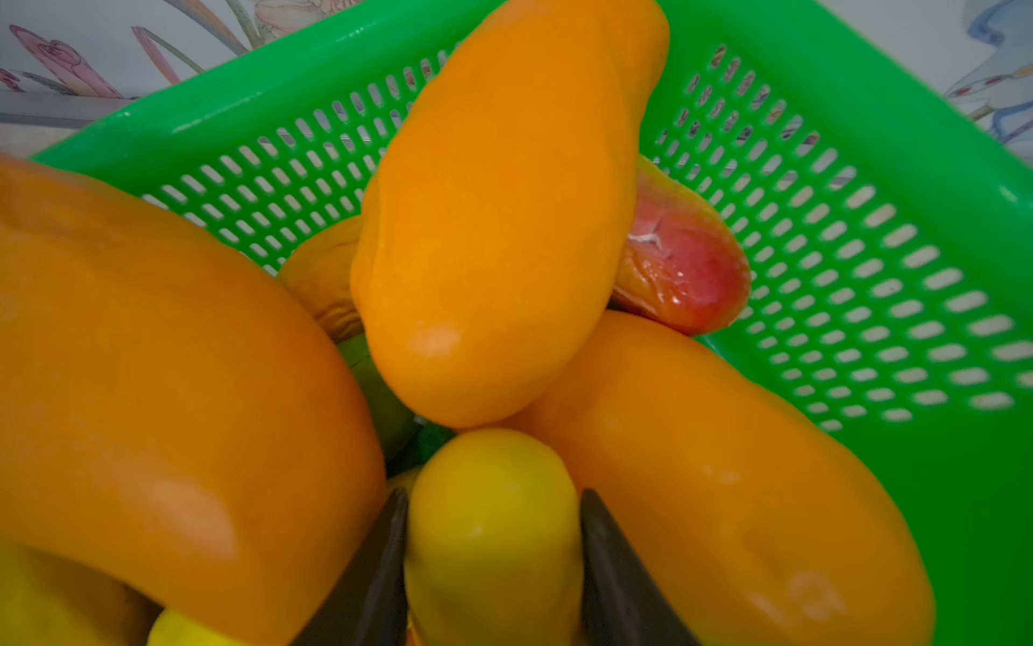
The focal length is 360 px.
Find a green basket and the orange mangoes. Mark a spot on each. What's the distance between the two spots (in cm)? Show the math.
Green basket: pixel (810, 67), depth ≈ 10.9 cm
Orange mangoes: pixel (503, 224), depth ≈ 7.9 cm
Difference in the image plane ≈ 10.6 cm
Depth difference = 10.9 − 7.9 = 3.0 cm
Distance = √(difference in the image plane² + depth difference²) = √(10.6² + 3.0²) = 11.0 cm
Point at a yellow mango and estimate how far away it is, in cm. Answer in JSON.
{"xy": [493, 537], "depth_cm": 6.4}
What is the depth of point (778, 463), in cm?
9.3
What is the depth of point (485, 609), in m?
0.062
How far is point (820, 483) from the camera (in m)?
0.092
